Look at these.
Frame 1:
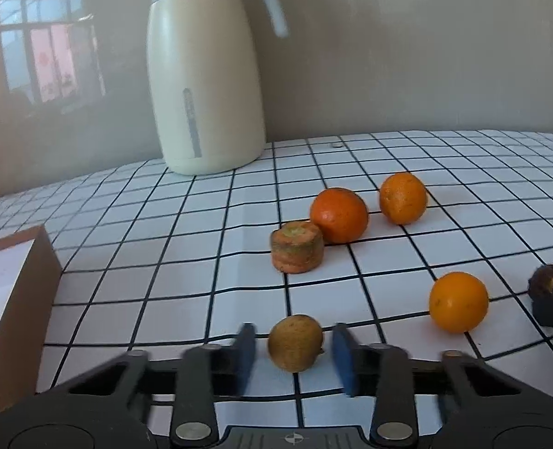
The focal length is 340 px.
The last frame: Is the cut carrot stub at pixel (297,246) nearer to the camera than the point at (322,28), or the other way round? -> For the point at (322,28) versus the cut carrot stub at pixel (297,246), closer to the camera is the cut carrot stub at pixel (297,246).
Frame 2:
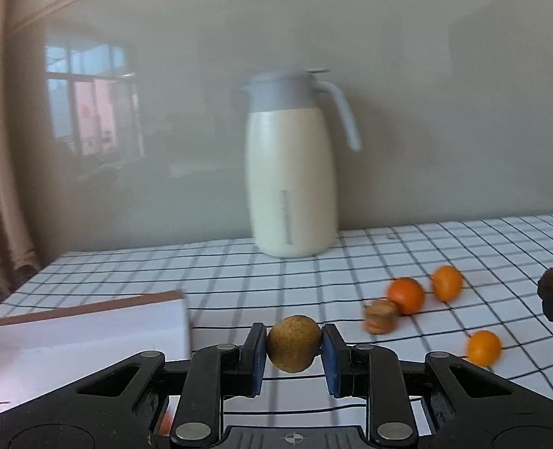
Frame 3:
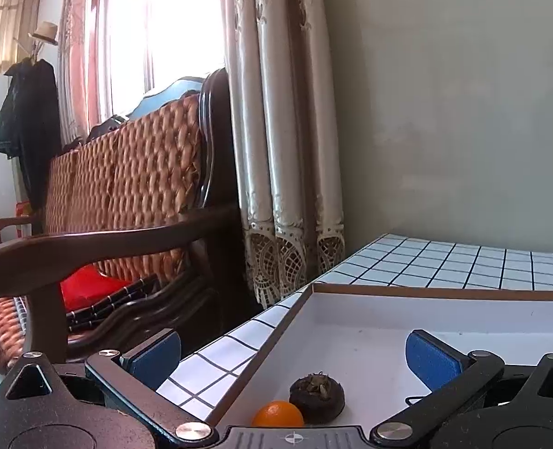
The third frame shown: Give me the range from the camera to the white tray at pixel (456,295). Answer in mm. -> Along the camera's viewing axis, the white tray at pixel (456,295) is 278 millimeters out.
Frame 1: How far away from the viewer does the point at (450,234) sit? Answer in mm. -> The camera's distance to the point at (450,234) comes out to 240 millimeters.
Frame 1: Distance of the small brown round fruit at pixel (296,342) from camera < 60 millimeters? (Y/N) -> N
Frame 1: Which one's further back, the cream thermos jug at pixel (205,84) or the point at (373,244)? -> As for the cream thermos jug at pixel (205,84) and the point at (373,244), the farther away is the cream thermos jug at pixel (205,84).
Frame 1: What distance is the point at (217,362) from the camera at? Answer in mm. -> The z-distance from the camera to the point at (217,362) is 101 millimeters.
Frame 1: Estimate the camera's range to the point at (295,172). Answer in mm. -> The point at (295,172) lies at roughly 373 millimeters from the camera.
